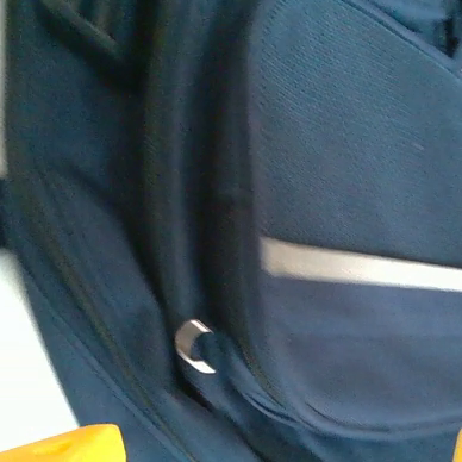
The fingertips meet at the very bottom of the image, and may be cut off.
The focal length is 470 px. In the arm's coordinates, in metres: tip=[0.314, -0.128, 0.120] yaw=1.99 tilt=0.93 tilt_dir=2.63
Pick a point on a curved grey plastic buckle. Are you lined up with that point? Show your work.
Curved grey plastic buckle: pixel (192, 330)
Spot straight below the gripper: (89, 387)
Error right in the picture ≈ 0.018 m
Error up in the picture ≈ 0.019 m
Picture right, in the arm's axes = (cos(yaw), sin(yaw)) = (cos(1.99), sin(1.99)) = (-0.407, 0.913)
Picture up, in the arm's axes = (-sin(yaw), cos(yaw)) = (-0.913, -0.407)
Move = error right × picture right + error up × picture up = 0.018 × (-0.407, 0.913) + 0.019 × (-0.913, -0.407) = (-0.025, 0.009) m
Goal = tip + move = (0.314, -0.128) + (-0.025, 0.009) = (0.289, -0.119) m
Length of the move = √((-0.025)² + 0.009²) = 0.027 m
Lined up (within 0.02 m)? 0.027 ≥ 0.02, so no
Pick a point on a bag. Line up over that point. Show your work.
Bag: pixel (266, 207)
Spot straight below the gripper: (89, 387)
Error right in the picture ≈ 0.030 m
Error up in the picture ≈ 0.057 m
Picture right, in the arm's axes = (cos(yaw), sin(yaw)) = (cos(1.99), sin(1.99)) = (-0.407, 0.913)
Picture up, in the arm's axes = (-sin(yaw), cos(yaw)) = (-0.913, -0.407)
Move = error right × picture right + error up × picture up = 0.030 × (-0.407, 0.913) + 0.057 × (-0.913, -0.407) = (-0.064, 0.004) m
Goal = tip + move = (0.314, -0.128) + (-0.064, 0.004) = (0.250, -0.124) m
Length of the move = √((-0.064)² + 0.004²) = 0.064 m
Lined up to begin with (within 0.02 m)? 0.064 ≥ 0.02, so no
